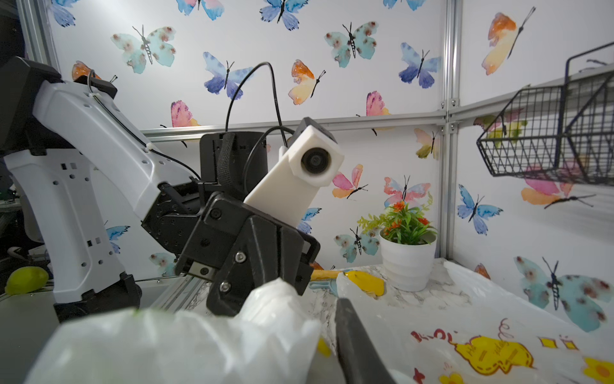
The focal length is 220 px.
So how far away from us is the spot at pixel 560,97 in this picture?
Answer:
34.5 cm
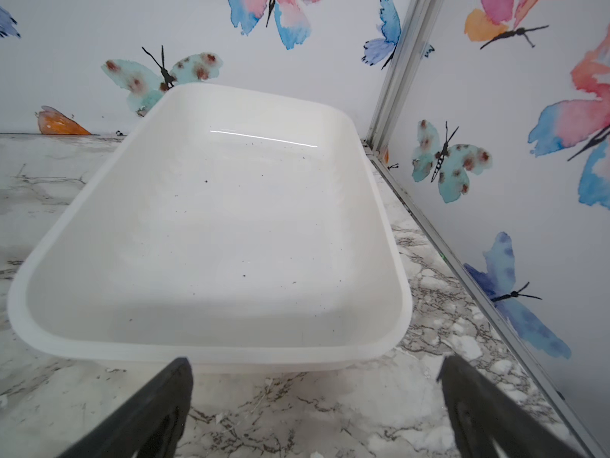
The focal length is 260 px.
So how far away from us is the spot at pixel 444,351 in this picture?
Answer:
23.1 cm
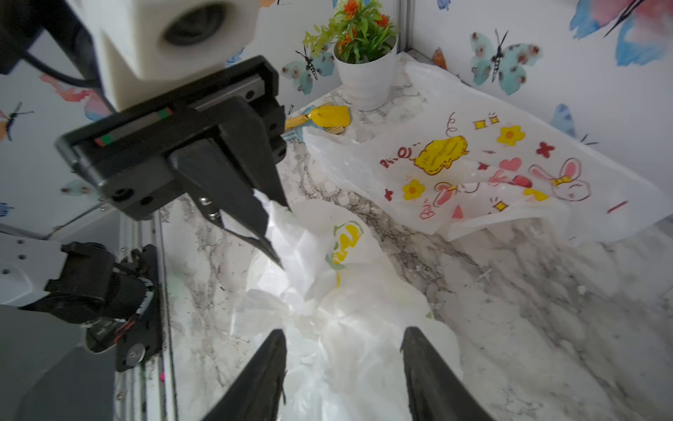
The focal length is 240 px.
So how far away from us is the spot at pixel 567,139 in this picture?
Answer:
35.1 cm
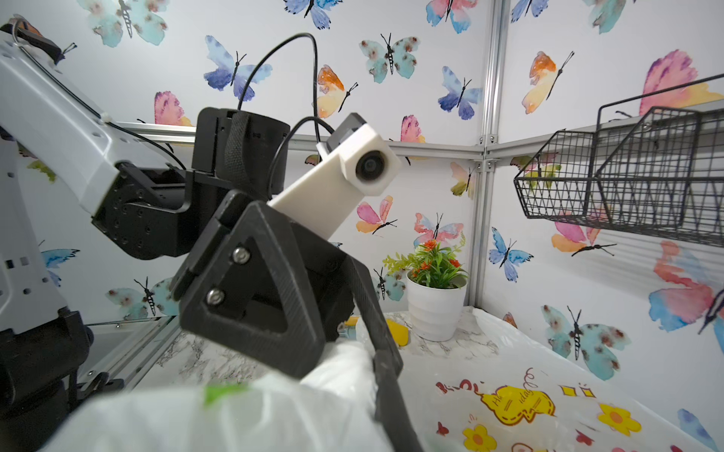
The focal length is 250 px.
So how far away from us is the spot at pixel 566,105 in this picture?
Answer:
47.8 cm
